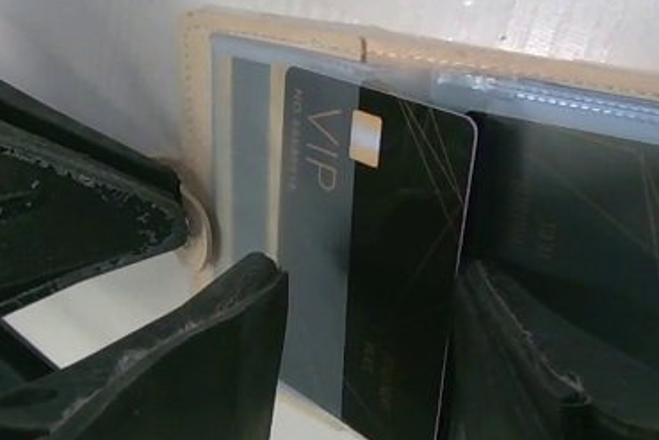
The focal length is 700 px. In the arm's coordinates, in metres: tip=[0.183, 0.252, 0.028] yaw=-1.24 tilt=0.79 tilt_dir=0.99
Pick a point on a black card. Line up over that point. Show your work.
Black card: pixel (374, 161)
Spot straight below the gripper: (389, 258)
Offset right in the picture ≈ -0.004 m
Offset up in the picture ≈ 0.022 m
Picture right, in the arm's axes = (cos(yaw), sin(yaw)) = (cos(-1.24), sin(-1.24)) = (0.325, -0.946)
Picture up, in the arm's axes = (-sin(yaw), cos(yaw)) = (0.946, 0.325)
Move = offset right * picture right + offset up * picture up = -0.004 * (0.325, -0.946) + 0.022 * (0.946, 0.325) = (0.020, 0.011) m
Goal = tip + move = (0.183, 0.252) + (0.020, 0.011) = (0.203, 0.263) m
Distance to move = sqrt(0.020^2 + 0.011^2) = 0.023 m
Lined up already (within 0.02 m)? 0.023 >= 0.02, so no
